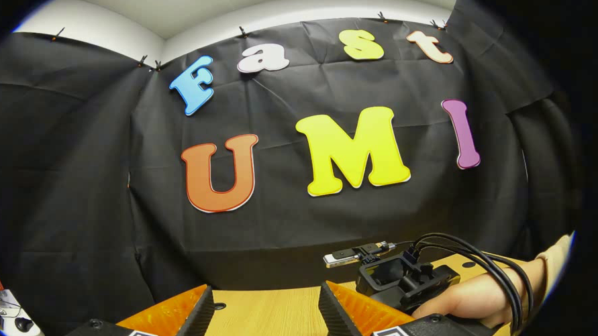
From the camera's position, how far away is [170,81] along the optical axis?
2.715 feet

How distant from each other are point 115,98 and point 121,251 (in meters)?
0.70

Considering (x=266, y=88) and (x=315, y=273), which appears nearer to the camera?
(x=315, y=273)

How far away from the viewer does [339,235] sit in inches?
24.13

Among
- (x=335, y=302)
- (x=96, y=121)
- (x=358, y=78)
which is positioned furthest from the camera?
(x=358, y=78)

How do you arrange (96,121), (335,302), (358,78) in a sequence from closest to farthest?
(335,302) < (96,121) < (358,78)

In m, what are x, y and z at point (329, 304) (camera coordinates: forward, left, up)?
(0.105, -0.022, -0.092)

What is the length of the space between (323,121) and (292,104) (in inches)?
5.27

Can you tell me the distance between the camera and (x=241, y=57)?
0.85 metres

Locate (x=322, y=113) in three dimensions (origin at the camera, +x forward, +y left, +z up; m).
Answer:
(0.738, -0.087, 0.222)

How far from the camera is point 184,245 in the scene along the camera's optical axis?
1.947 feet

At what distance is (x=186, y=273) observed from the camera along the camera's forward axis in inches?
22.78

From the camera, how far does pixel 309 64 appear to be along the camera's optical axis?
0.82 m

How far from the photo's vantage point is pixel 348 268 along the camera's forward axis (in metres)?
0.59

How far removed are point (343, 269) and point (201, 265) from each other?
1.534 feet

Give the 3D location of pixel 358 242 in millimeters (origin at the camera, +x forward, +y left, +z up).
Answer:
(605, -191, -251)

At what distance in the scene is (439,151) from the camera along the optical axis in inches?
25.79

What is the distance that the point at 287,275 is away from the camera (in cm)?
58.6

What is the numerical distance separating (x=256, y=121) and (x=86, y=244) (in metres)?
0.74

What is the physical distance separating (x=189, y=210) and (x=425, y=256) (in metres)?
0.83

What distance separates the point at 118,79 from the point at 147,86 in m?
0.17

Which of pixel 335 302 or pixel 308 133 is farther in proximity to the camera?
pixel 308 133
